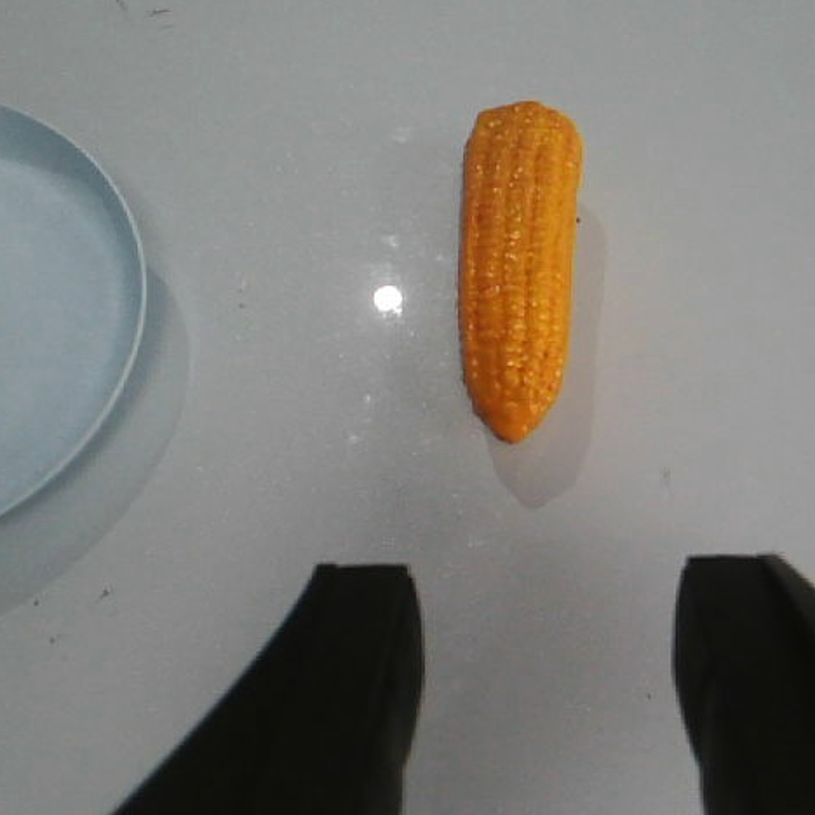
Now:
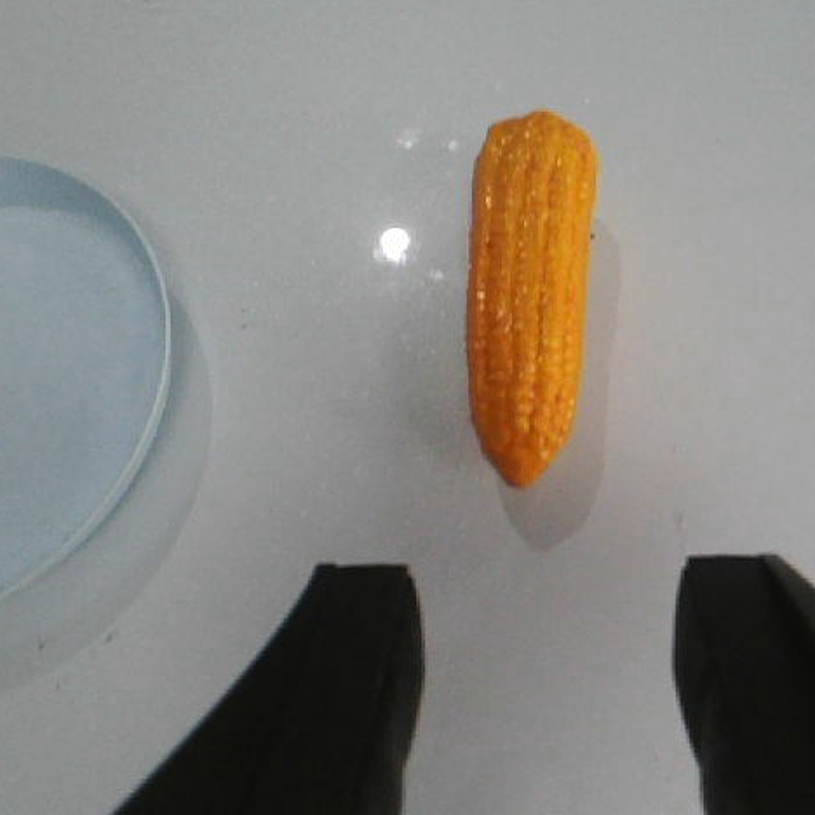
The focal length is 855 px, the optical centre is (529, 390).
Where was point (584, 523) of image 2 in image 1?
[570, 482]
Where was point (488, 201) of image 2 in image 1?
[477, 177]
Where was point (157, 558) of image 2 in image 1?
[149, 517]
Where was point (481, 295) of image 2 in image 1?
[471, 262]
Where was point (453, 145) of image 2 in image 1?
[445, 139]
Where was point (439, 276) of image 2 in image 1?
[430, 255]
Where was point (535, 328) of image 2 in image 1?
[523, 290]
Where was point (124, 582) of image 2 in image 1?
[115, 541]
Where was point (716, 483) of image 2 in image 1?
[698, 444]
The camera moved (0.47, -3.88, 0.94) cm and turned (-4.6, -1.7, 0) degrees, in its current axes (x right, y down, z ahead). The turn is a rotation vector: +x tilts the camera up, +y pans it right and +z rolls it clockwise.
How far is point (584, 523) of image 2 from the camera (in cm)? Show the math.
In image 1: (570, 482)
Lens distortion: small
Corrected for the turn = (570, 482) rotated by (4.6, 1.7, 0) degrees = (595, 413)
Disparity in y = 413 - 523 = -110 px
Pixels from centre = 413 - 390 = 23 px
Depth = (focal length * move down - pixels from centre * move ahead) / disparity = (855 * (-3.88) - 23 * 0.94) / (-110) = (-3317.4 - 21.62) / (-110) = -3339.02 / (-110) = 30.4 cm
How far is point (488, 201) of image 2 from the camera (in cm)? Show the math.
In image 1: (477, 177)
Lens distortion: small
Corrected for the turn = (477, 177) rotated by (4.6, 1.7, 0) degrees = (502, 103)
Disparity in y = 103 - 201 = -98 px
Pixels from centre = 103 - 390 = -287 px
Depth = (focal length * move down - pixels from centre * move ahead) / disparity = (855 * (-3.88) - (-287) * 0.94) / (-98) = (-3317.4 - (-269.78)) / (-98) = -3047.62 / (-98) = 31.1 cm
